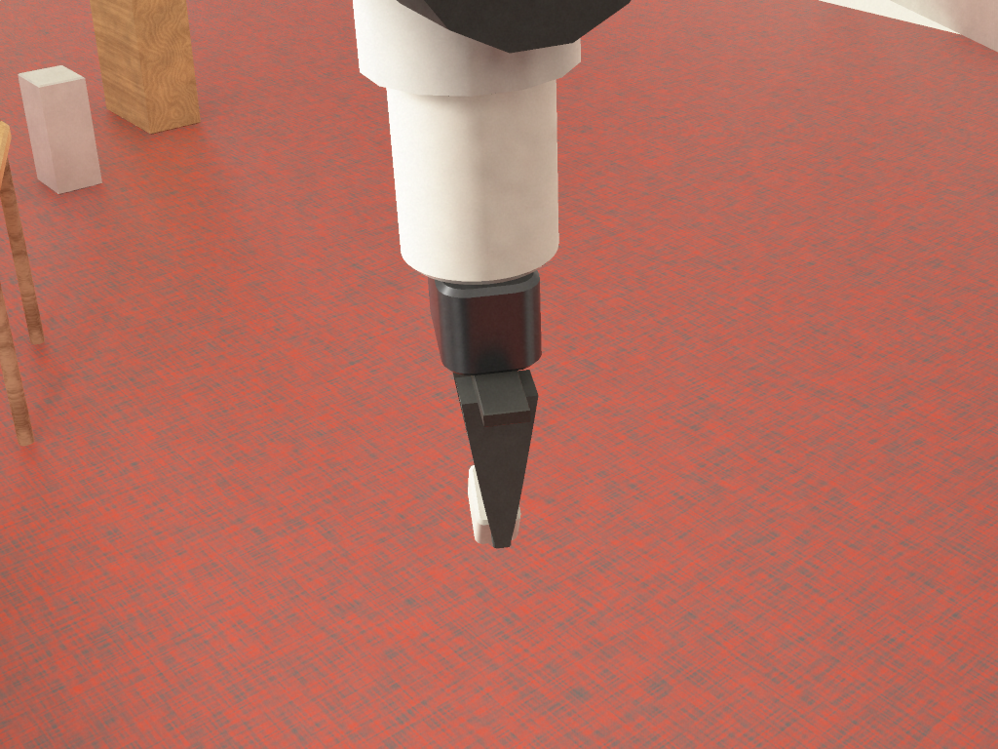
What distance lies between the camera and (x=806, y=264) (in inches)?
113.65

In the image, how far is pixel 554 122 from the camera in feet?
1.520

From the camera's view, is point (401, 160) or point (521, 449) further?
point (521, 449)

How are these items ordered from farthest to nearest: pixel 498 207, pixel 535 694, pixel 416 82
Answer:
pixel 535 694 → pixel 498 207 → pixel 416 82

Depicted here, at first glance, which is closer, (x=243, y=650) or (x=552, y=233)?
(x=552, y=233)

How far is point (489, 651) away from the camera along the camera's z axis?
70.38 inches

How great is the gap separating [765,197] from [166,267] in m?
1.491

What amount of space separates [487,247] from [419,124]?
0.168ft

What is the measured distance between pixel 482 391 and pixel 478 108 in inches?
4.25

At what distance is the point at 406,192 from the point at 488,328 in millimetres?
59

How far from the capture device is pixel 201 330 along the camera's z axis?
2.608 meters

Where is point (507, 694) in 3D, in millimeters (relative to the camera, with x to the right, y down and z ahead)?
(11, 433, 1716)

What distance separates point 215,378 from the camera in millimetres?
2438

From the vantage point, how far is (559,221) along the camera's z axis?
3092 millimetres

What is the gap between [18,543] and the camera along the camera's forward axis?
199.6cm

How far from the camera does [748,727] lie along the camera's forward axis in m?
1.667

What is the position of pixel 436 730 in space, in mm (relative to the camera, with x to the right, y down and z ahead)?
(-82, 466, 1659)

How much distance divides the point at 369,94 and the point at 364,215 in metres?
0.949

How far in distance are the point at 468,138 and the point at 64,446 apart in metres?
1.956

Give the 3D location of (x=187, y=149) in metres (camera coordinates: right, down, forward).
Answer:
(-0.863, -0.622, 3.514)

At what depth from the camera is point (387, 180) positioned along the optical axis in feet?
10.890

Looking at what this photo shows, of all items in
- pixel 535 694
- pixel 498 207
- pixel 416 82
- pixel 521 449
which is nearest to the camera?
pixel 416 82

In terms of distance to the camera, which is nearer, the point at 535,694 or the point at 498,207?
the point at 498,207
